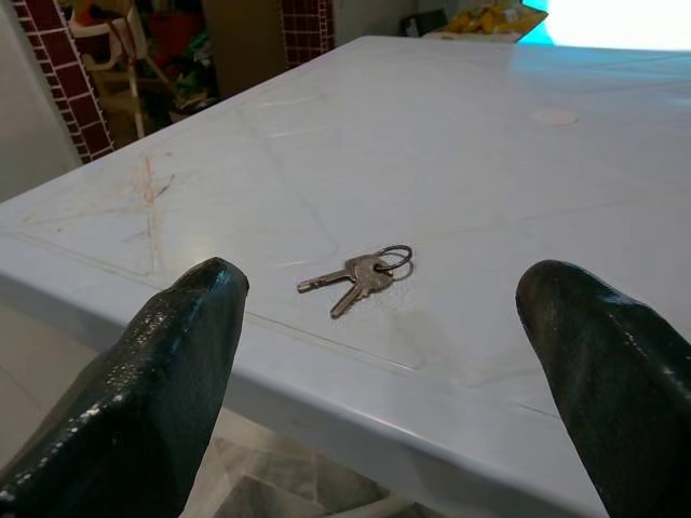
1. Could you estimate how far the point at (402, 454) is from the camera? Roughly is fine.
About 174 mm.
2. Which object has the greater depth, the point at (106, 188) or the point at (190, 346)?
The point at (106, 188).
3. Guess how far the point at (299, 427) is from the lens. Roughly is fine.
About 198 mm.
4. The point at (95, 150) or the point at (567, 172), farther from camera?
The point at (95, 150).
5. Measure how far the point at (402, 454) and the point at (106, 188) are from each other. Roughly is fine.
About 327 mm.
